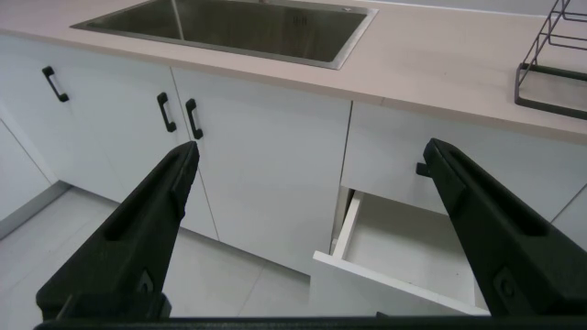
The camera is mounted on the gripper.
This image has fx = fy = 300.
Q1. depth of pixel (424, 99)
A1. 46.7 cm

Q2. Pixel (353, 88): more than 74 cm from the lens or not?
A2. No

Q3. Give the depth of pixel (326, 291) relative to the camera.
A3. 55.8 cm

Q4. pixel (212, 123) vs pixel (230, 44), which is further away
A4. Pixel (230, 44)

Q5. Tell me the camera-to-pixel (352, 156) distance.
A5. 58.7 cm

